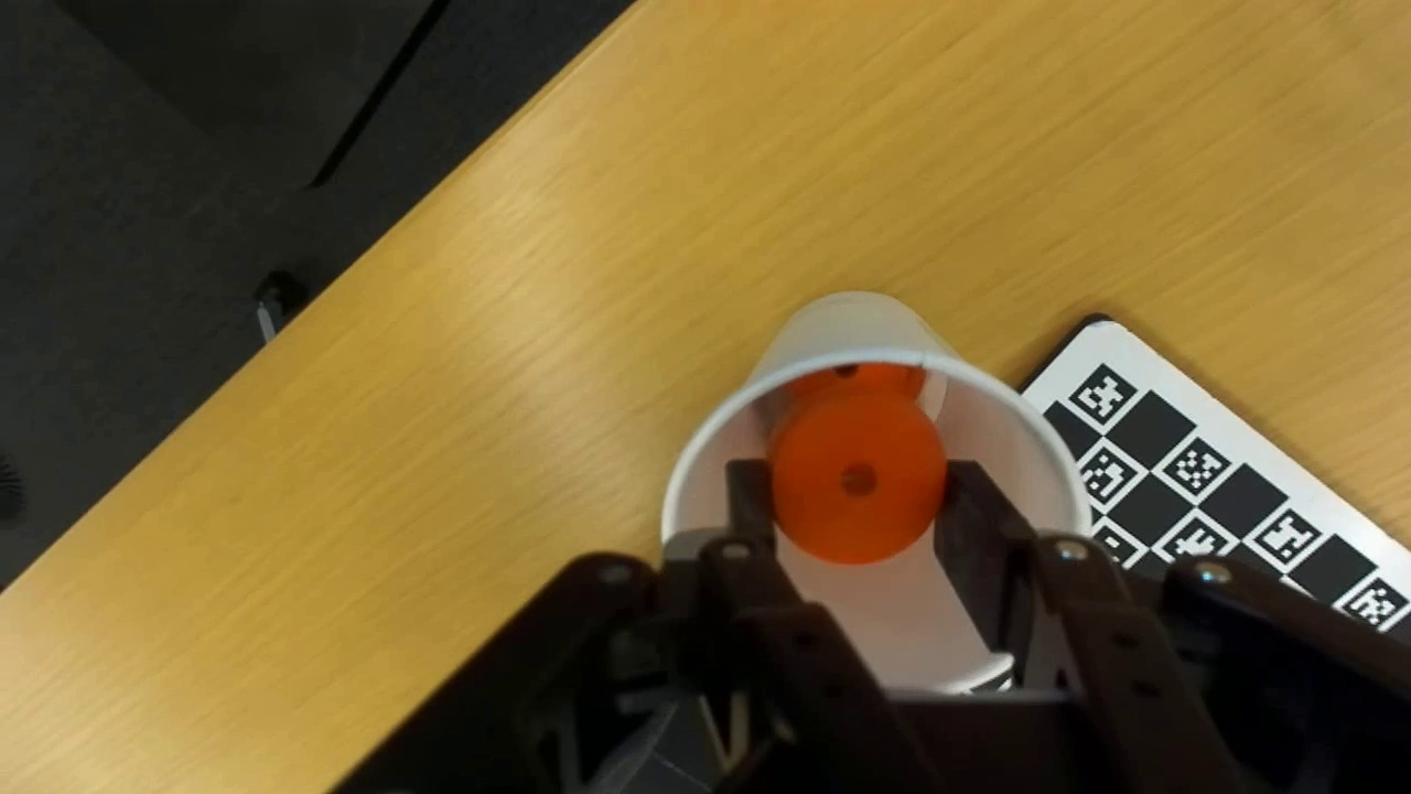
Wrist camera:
Estimate the camera-relative 3D coordinates of the white cup. Units: inches. Axes: x right, y down, z forward.
(1.9, 2.0, 8.4)

What translation vector, in inches, points from the camera to the orange disc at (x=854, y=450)? Axes: x right, y down, z forward.
(1.1, 0.4, 6.3)

